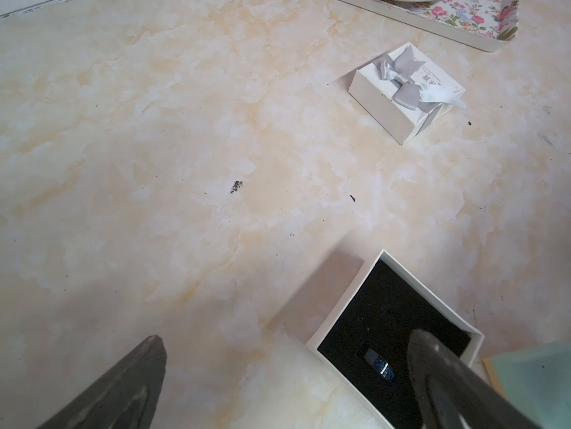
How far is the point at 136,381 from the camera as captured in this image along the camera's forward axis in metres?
0.08

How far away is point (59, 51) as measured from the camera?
0.802 feet

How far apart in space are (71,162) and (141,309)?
0.13 m

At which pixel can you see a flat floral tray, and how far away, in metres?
(484, 23), 0.311 metres

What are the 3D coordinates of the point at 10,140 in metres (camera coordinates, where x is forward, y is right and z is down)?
(0.207, -0.227, -0.057)

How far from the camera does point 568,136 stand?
25.7 centimetres

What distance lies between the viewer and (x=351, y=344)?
0.15 meters

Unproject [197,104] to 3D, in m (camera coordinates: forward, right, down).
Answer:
(0.235, -0.083, -0.097)

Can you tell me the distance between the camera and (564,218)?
222 mm

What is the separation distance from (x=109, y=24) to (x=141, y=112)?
0.405ft

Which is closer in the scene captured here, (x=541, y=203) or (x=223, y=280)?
(x=223, y=280)

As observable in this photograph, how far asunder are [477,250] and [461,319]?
0.257 feet

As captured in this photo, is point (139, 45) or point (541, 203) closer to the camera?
point (541, 203)

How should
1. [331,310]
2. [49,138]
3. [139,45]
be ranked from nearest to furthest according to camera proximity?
1. [331,310]
2. [49,138]
3. [139,45]

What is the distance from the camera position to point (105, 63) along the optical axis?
244 millimetres

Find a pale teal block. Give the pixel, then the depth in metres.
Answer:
(556, 390), 0.148 metres

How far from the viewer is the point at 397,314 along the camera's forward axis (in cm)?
15.7

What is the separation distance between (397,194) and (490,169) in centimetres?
9.8

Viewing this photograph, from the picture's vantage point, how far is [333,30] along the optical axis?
28.8 centimetres

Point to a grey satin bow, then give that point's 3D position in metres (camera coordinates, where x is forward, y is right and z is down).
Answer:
(406,92), at (0.225, 0.108, -0.102)
